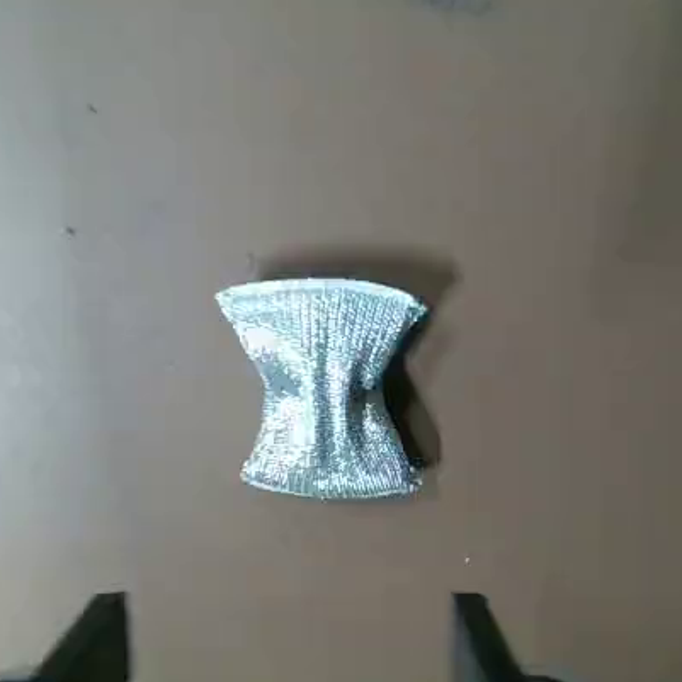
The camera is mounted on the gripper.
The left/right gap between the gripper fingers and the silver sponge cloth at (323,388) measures 0.5 cm to the right.
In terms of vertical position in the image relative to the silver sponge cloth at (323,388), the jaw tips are further down.
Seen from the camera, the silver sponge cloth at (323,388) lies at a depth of 31.6 cm.
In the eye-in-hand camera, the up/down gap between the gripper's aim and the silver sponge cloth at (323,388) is 3.1 cm up.
